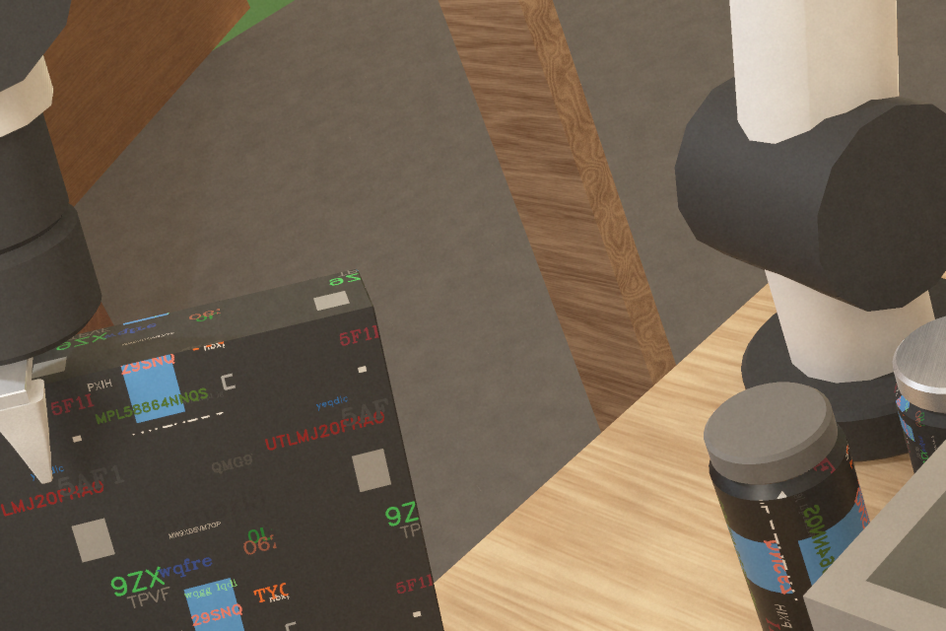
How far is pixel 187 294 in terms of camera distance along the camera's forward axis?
145.40 inches

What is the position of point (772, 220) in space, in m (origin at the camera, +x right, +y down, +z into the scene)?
(0.152, -0.048, 0.791)

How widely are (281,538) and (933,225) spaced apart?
37.3 cm

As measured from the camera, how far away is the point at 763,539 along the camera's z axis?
0.676 meters

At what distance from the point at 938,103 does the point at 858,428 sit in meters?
2.545

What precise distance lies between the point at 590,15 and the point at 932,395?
12.248 ft

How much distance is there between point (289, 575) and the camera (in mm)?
678

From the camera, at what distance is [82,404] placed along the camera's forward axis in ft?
2.086

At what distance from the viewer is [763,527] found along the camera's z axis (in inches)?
26.42

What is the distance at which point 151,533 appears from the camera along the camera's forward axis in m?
0.659

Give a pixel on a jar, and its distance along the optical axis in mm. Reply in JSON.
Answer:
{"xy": [783, 493], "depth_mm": 659}

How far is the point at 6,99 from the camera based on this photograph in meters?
0.561

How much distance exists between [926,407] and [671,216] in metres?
2.489

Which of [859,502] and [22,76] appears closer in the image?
[22,76]

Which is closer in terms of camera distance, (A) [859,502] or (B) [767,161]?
(A) [859,502]

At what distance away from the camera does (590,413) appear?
105.97 inches

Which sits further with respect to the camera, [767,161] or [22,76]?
[767,161]

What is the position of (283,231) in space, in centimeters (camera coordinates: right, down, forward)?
(-46.6, -20.7, 381.3)
